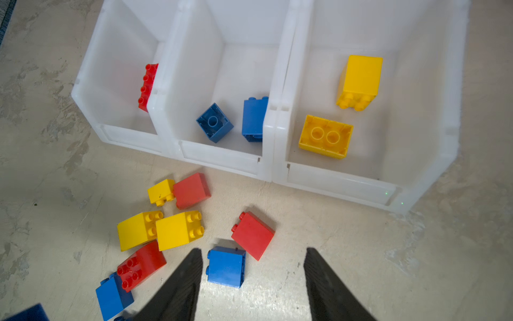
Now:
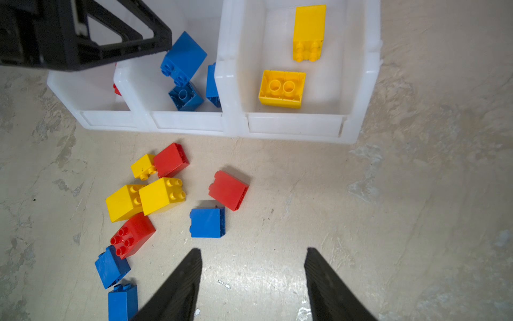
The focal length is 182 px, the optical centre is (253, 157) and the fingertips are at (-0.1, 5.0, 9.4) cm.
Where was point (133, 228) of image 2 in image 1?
[143, 259]
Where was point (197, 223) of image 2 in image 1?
[216, 266]
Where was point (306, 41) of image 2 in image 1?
[358, 93]
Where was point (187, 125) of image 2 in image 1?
[217, 161]
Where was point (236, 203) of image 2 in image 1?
[261, 253]
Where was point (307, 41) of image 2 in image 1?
[358, 93]
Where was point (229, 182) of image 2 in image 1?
[255, 228]
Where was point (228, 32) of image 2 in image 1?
[282, 81]
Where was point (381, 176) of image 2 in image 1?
[423, 248]
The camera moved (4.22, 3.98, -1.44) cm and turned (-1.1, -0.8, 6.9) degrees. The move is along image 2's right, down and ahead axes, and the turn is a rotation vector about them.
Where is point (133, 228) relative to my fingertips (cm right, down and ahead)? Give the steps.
Same point in image 1: (143, 259)
Lens distortion: small
Without the rotation = (143, 259) rotated by (1.1, 0.8, -6.9) degrees = (160, 266)
Shift in y = 266 - 228 = 38 px
Pixels from centre = 266 - 157 = 109 px
Depth = (focal length · move down - pixels from centre · move ahead) / shift = (182 · 3.98 - 109 · (-1.44)) / 38 = (724.36 - (-156.96)) / 38 = 881.32 / 38 = 23.2 cm
Right of the camera ≈ -15.4 cm
Down from the camera ≈ 8.5 cm
From the fingertips = (right, down, depth) - fingertips = (-15.4, 8.5, 23.2) - (-0.1, 5.0, 9.4) = (-15.3, 3.5, 13.8) cm
If I closed now, would that point be between the fingertips? no
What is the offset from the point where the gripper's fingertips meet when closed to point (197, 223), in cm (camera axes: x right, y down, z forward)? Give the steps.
Same point in image 1: (216, 266)
Lens distortion: small
Without the rotation = (216, 266) rotated by (1.1, 0.8, -6.9) degrees = (232, 265)
Shift in y = 265 - 223 = 42 px
Pixels from centre = 265 - 157 = 108 px
Depth = (focal length · move down - pixels from centre · move ahead) / shift = (182 · 3.98 - 108 · (-1.44)) / 42 = (724.36 - (-155.52)) / 42 = 879.88 / 42 = 20.9 cm
Right of the camera ≈ -6.5 cm
Down from the camera ≈ 7.1 cm
From the fingertips = (right, down, depth) - fingertips = (-6.5, 7.1, 20.9) - (-0.1, 5.0, 9.4) = (-6.4, 2.1, 11.5) cm
If I closed now, would that point be between the fingertips? no
